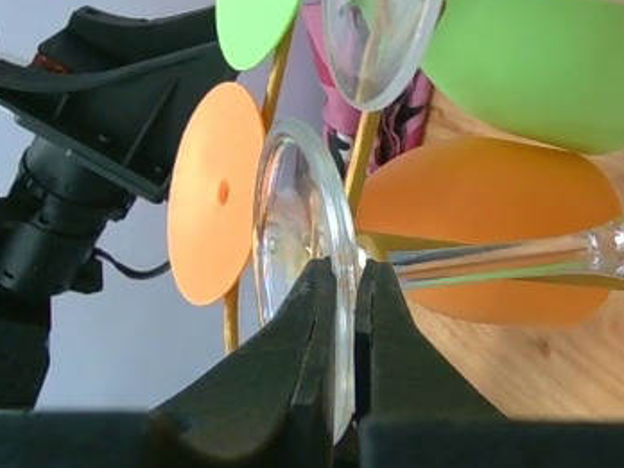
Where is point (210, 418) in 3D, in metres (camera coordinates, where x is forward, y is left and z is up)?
(0.077, 0.009, -0.018)

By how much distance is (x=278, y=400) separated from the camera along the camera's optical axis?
8.3 centimetres

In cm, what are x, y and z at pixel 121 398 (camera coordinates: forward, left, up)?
(92.6, 21.6, -18.7)

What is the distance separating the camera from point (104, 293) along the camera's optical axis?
0.877 metres

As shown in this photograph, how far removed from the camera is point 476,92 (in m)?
0.281

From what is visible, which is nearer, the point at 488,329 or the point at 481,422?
the point at 481,422

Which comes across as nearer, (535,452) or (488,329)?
(535,452)

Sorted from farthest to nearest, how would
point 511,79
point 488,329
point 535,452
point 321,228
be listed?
point 488,329
point 511,79
point 321,228
point 535,452

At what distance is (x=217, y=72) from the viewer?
363 millimetres

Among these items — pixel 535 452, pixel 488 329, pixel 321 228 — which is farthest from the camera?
pixel 488 329

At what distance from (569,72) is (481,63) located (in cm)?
3.2

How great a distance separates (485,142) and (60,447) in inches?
11.60

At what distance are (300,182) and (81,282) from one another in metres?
0.344

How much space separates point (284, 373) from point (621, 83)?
9.02 inches

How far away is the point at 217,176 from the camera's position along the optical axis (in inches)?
10.56

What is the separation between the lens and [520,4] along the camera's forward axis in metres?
0.259

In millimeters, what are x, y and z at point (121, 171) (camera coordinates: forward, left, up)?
(381, 91, 31)

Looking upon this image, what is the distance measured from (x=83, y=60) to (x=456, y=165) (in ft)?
0.774

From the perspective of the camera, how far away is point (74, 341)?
2.896ft

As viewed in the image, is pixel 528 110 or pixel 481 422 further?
pixel 528 110

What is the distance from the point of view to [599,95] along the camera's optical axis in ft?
0.909

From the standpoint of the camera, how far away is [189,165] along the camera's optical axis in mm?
288

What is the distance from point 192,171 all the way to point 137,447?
253 millimetres
